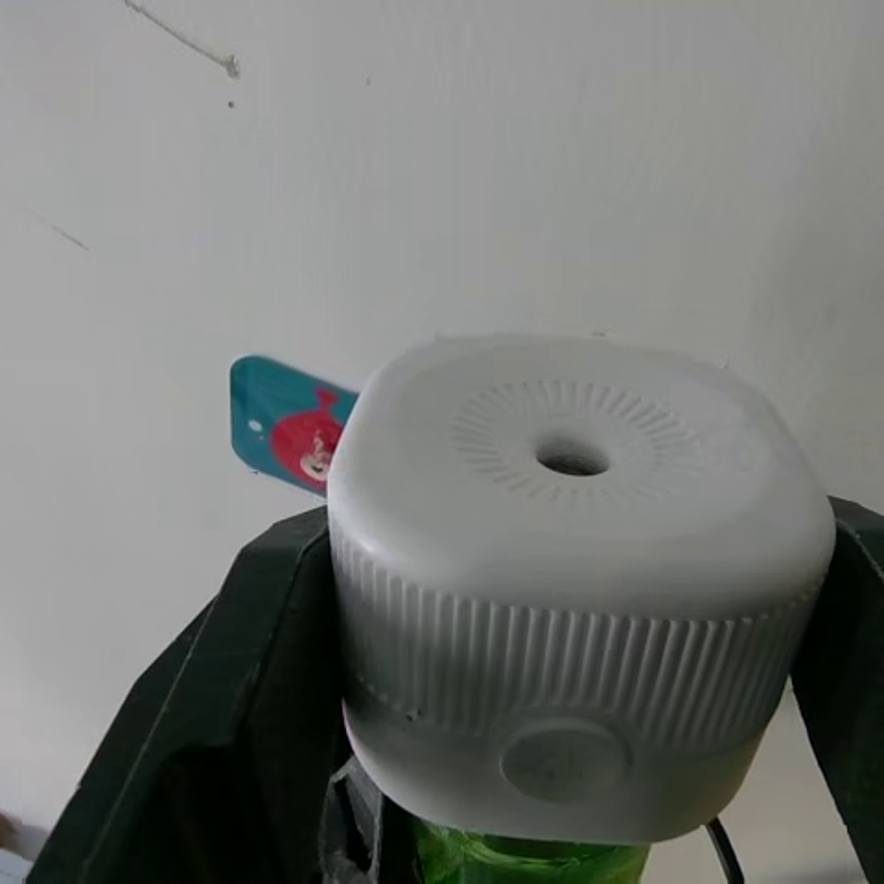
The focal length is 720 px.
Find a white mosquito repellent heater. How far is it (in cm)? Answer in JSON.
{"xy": [581, 529], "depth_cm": 6.9}
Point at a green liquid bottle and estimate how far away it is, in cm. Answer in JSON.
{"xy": [453, 857], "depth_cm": 9.6}
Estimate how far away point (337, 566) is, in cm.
7.6
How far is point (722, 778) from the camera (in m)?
0.082
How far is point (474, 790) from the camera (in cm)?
7.9
